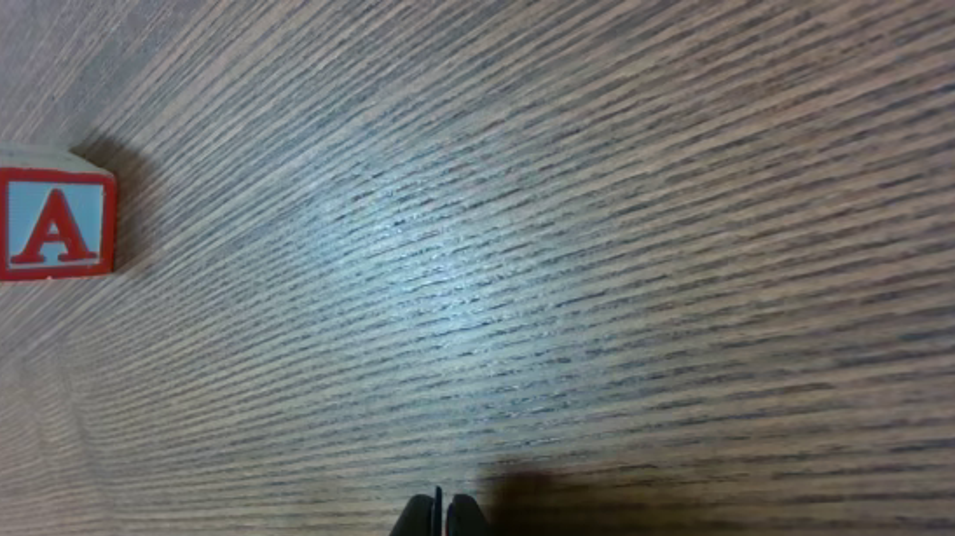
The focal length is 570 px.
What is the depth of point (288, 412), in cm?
12.9
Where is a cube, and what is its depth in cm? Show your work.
Position in the image: (27, 194)
Edge pixels: (28, 147), (28, 280)
Size in the image = 280 - 147 = 133 px
Physical size: about 3.5 cm
Depth = focal length * physical size / size in the image = 570 * 3.5 / 133 = 15.0 cm
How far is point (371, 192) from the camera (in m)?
0.11
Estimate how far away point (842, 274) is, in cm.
6.9
